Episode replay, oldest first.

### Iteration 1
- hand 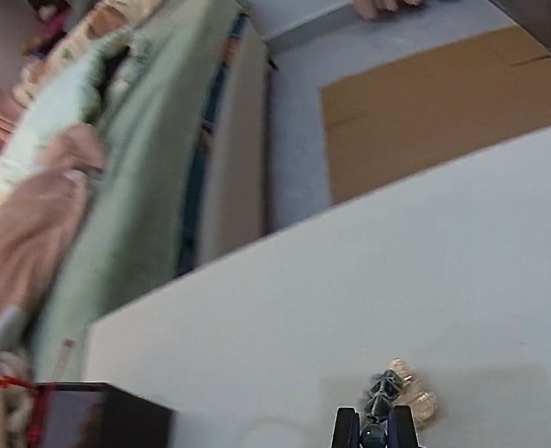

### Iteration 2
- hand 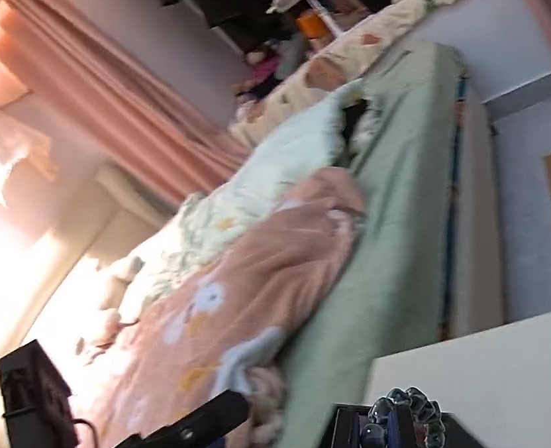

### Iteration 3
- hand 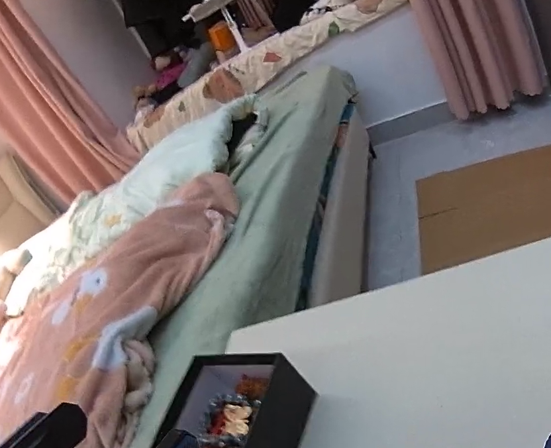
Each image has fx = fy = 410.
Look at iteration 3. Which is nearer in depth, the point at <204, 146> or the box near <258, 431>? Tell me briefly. Going with the box near <258, 431>.
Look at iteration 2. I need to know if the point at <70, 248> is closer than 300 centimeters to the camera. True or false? true
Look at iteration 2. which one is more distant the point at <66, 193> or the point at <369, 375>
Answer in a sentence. The more distant is the point at <66, 193>.
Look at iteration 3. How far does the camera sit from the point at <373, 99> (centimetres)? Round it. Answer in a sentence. It's roughly 172 centimeters from the lens.
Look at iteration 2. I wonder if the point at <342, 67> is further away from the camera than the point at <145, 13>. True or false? false
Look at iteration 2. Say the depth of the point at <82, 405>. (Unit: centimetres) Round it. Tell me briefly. About 126 centimeters.
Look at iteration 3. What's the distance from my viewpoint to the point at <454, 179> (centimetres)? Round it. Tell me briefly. Approximately 128 centimeters.
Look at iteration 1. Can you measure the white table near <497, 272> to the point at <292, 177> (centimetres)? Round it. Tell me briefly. Close to 91 centimeters.
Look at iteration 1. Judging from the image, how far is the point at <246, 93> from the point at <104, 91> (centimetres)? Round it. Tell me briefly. Estimated: 40 centimeters.
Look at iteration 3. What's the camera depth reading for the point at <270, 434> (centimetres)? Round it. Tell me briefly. 27 centimeters, roughly.
